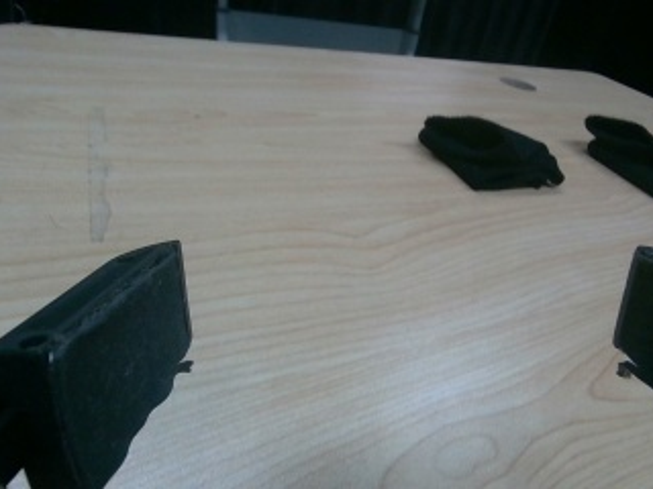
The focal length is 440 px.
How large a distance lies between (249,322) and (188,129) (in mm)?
180

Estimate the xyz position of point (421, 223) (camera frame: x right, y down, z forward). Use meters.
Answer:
(0.055, -0.012, 0.254)

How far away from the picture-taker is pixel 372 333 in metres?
0.182

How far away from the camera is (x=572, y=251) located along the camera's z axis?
252mm

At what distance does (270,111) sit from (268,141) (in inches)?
2.25

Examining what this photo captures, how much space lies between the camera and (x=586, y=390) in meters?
0.171

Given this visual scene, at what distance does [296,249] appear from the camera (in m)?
0.219

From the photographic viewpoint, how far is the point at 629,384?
176 mm

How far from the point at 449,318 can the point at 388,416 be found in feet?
0.196

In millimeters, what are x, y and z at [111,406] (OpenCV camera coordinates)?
(-31, 24, 67)

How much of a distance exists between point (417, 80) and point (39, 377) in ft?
1.646

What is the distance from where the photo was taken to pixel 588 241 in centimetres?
26.5

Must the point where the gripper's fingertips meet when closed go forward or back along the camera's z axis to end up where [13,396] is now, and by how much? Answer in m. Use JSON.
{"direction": "back", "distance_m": 0.055}

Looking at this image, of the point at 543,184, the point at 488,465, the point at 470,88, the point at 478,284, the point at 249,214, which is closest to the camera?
the point at 488,465

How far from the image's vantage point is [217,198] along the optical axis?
0.245 m

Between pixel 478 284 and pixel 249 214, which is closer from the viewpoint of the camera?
pixel 478 284

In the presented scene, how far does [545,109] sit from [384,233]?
14.34 inches

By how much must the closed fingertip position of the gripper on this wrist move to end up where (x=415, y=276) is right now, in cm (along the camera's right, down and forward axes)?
(2.5, 0.8, 10.2)

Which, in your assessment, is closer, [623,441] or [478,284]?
[623,441]

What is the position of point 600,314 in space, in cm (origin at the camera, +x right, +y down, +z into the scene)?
(13.7, 3.5, 21.0)

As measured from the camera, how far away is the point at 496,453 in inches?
5.71

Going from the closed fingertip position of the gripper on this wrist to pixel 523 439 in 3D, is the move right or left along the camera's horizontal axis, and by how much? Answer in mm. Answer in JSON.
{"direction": "right", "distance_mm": 51}

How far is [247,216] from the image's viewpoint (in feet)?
0.773

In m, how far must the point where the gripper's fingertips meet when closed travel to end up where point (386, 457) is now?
0.067

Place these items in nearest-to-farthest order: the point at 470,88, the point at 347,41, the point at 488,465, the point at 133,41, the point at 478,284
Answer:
the point at 488,465 → the point at 478,284 → the point at 133,41 → the point at 470,88 → the point at 347,41

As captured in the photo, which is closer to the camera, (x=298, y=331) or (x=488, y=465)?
(x=488, y=465)
